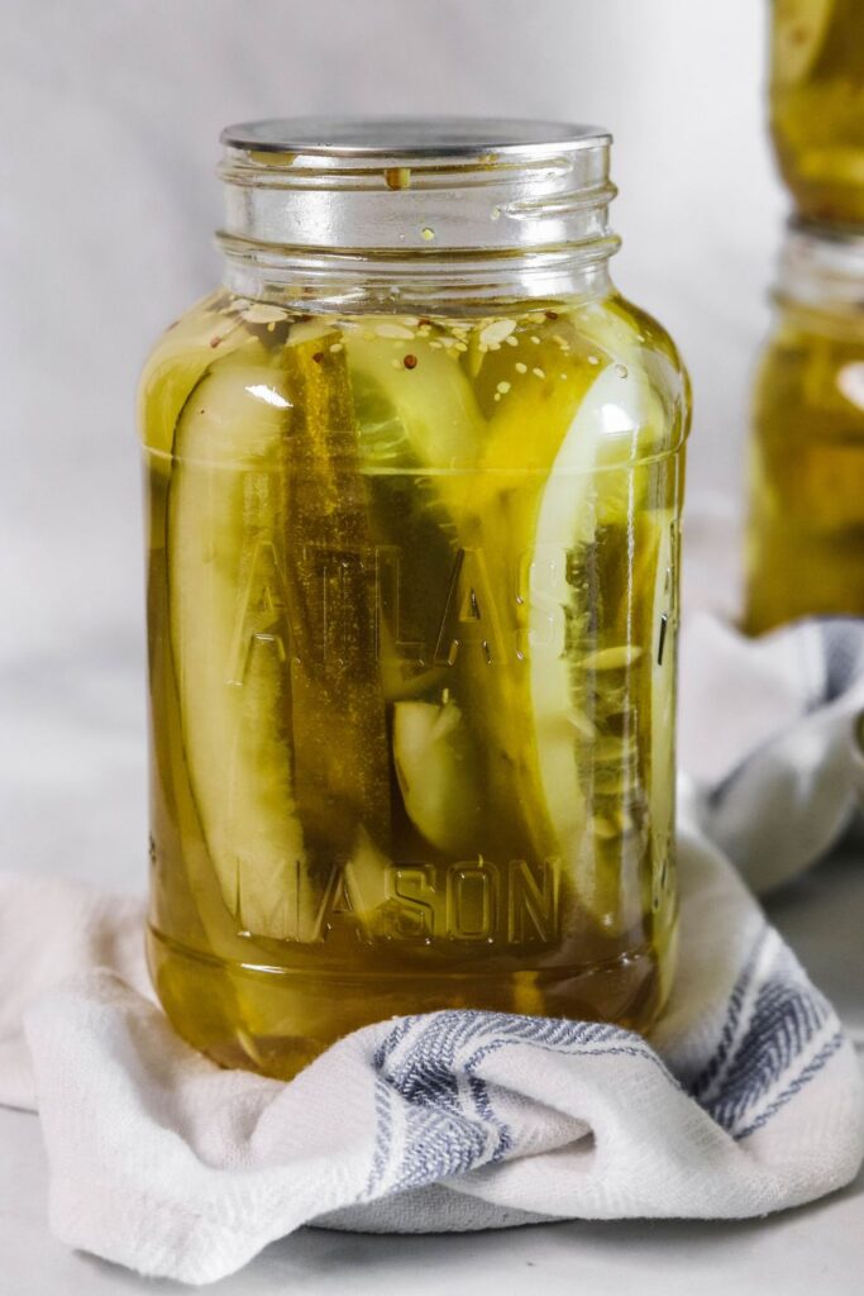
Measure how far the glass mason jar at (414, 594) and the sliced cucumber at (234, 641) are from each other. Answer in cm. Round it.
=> 4 centimetres.
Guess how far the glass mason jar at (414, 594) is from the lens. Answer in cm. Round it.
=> 54 centimetres.
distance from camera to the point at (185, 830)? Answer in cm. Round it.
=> 57 centimetres.
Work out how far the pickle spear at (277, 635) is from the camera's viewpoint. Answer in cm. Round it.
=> 55 centimetres.
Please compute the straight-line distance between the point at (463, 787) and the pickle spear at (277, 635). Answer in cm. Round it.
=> 4 centimetres.
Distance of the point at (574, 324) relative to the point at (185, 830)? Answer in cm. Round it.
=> 12 centimetres.
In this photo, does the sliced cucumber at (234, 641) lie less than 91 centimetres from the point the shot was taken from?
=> Yes.
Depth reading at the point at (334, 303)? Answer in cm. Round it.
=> 54 centimetres.
